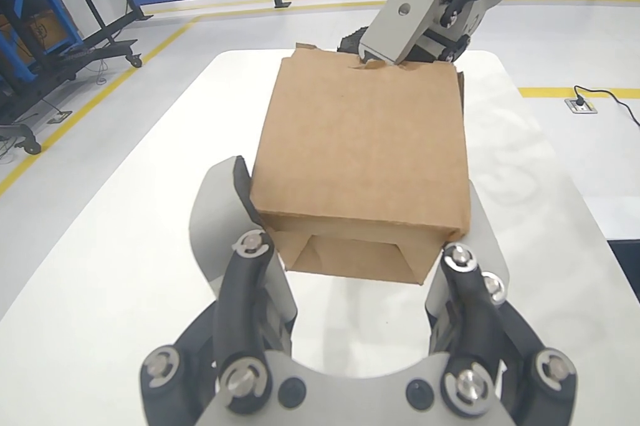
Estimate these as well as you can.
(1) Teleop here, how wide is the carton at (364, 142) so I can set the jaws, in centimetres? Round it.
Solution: ~8cm.
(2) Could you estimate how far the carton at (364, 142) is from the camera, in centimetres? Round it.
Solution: ~11cm.
